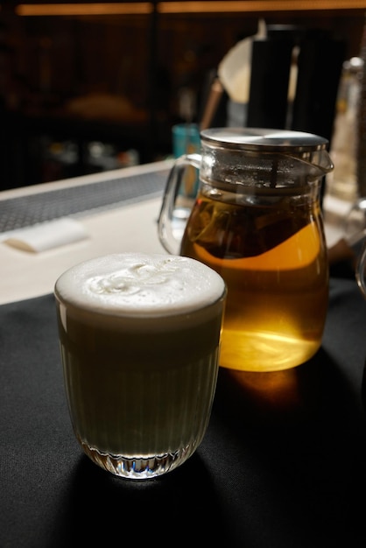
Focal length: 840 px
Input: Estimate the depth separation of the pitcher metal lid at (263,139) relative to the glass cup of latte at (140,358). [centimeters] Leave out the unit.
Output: 9.2
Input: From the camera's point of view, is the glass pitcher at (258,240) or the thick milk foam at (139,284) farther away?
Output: glass pitcher
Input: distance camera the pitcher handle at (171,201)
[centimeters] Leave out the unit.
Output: 58.7
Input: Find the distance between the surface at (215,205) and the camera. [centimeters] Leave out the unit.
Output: 50.3
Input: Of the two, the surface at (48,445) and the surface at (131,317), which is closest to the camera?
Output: surface at (131,317)
